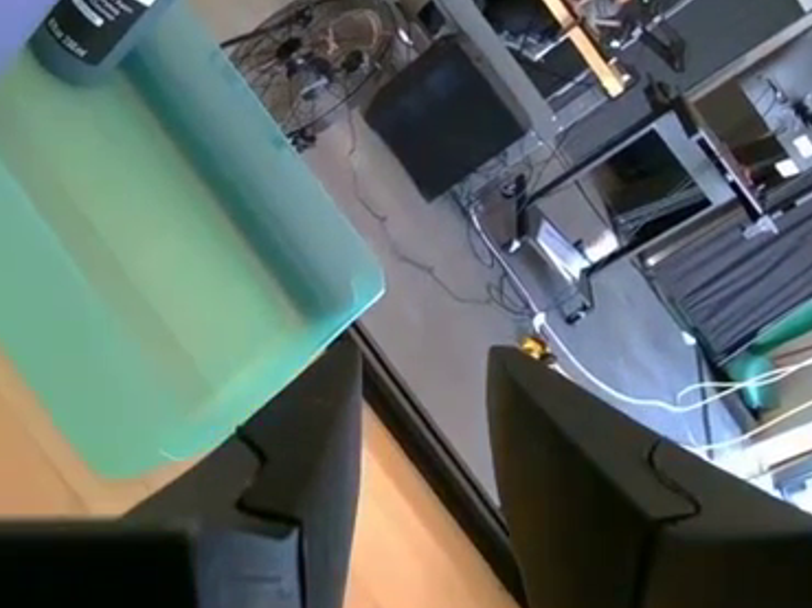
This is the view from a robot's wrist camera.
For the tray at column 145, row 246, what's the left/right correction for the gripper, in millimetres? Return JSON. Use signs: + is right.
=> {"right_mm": -126}
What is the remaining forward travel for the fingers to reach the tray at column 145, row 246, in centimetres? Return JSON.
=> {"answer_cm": 25.6}
